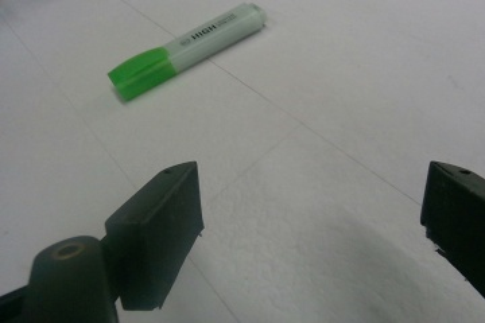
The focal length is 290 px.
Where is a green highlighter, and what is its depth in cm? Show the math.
Location: (158, 63)
Edge pixels: (182, 36), (196, 62)
Apparent span = sqrt((196 - 182)^2 + (62 - 36)^2) = 30 px
Actual span: about 2.1 cm
Distance from the camera = focal length * actual span / apparent span = 290 * 2.1 / 30 = 20.3 cm
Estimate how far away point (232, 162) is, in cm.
16.2
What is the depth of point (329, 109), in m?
0.176
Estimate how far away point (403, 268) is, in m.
0.124
